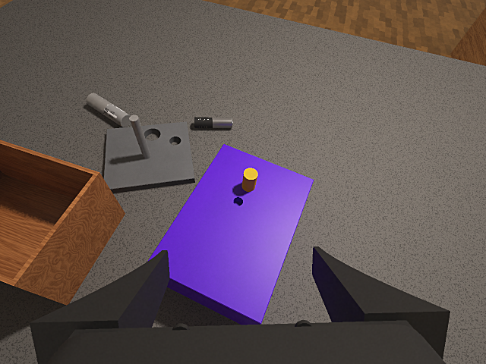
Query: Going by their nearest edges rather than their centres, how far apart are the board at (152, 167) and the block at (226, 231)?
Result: 2.3cm
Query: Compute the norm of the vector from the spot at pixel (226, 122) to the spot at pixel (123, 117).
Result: 13.1cm
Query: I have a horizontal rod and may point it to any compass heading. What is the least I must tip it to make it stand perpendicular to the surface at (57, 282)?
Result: 0 deg
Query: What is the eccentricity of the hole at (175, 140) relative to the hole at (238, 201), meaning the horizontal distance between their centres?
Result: 13.3cm
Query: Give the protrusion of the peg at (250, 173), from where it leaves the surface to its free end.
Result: 2.1cm
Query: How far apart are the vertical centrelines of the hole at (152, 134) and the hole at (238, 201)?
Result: 15.8cm
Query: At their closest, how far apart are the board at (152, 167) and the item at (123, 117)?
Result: 0.4cm
